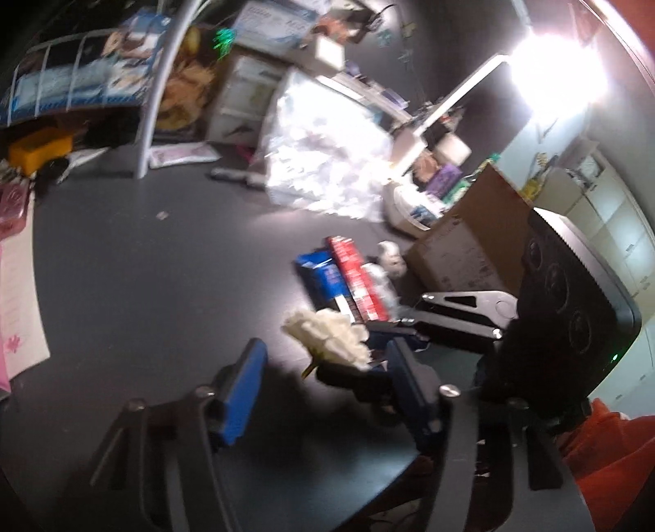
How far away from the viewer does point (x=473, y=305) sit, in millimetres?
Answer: About 157 mm.
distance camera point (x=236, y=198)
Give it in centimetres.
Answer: About 23.4 cm.
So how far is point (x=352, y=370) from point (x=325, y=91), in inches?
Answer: About 12.7 in.
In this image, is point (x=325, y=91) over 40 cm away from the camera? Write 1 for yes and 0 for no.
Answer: 0
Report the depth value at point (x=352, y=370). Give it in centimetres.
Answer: About 12.4 cm.
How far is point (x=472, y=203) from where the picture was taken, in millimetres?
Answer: About 254 mm.
